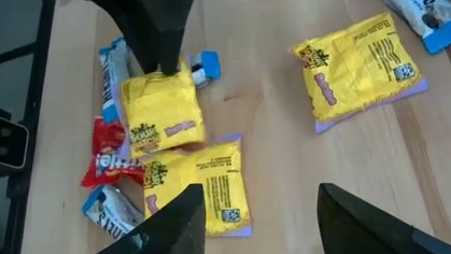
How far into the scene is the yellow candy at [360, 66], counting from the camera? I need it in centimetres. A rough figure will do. Close to 23 cm.
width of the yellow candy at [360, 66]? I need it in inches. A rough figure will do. 3 in
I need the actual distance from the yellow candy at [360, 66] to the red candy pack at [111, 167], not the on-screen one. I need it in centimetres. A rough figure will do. The distance is about 20 cm.
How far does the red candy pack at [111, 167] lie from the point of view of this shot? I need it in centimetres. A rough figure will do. It's roughly 27 cm from the lens.
